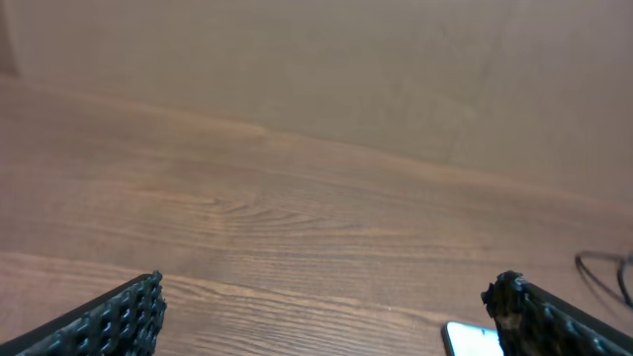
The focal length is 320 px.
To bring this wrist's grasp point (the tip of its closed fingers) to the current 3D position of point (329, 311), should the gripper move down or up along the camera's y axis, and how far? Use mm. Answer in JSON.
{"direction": "down", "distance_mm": 86}

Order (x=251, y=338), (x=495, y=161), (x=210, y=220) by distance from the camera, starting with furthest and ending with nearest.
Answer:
(x=495, y=161) → (x=210, y=220) → (x=251, y=338)

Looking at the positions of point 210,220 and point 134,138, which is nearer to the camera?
point 210,220

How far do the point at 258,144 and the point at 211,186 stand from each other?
14.8 cm

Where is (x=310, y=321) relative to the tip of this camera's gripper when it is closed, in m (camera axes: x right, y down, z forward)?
(-0.005, 0.089, 0.180)

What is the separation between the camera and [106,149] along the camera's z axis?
43.2 centimetres

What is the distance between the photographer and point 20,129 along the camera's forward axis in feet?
1.413

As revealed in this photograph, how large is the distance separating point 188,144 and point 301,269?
0.284 metres

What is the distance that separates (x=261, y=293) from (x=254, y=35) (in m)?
0.427

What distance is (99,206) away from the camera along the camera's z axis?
1.112 feet

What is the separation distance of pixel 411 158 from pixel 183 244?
1.492 ft

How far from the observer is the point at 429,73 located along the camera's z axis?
570 millimetres

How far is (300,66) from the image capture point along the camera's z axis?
1.842 feet

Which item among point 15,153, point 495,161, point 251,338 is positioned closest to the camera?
point 251,338

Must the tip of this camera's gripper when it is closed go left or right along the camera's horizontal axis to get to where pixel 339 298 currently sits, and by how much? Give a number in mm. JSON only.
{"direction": "right", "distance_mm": 22}

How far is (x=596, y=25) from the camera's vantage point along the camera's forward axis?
0.532 m

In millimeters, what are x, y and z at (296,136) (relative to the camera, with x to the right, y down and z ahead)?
(-39, -78, 599)

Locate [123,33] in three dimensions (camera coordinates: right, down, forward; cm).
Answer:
(-32.4, -24.3, 53.1)

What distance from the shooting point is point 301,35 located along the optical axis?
0.537 m

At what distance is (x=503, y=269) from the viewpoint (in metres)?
0.394

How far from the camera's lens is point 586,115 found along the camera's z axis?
1.980 feet

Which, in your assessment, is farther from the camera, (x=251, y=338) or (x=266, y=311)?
(x=266, y=311)

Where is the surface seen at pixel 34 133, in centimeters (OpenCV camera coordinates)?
(-38.2, -6.0, 42.8)

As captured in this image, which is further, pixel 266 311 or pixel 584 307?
pixel 584 307

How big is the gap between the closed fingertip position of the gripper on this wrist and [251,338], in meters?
0.189

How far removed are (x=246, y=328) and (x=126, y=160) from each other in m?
0.291

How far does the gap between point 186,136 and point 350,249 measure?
32.1 cm
